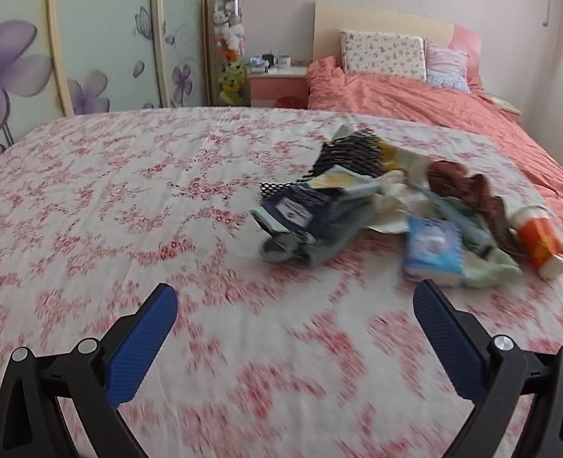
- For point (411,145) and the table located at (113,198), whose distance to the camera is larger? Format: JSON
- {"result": "point (411,145)"}
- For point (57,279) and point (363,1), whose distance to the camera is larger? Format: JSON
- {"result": "point (363,1)"}
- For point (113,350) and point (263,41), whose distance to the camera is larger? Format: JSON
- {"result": "point (263,41)"}
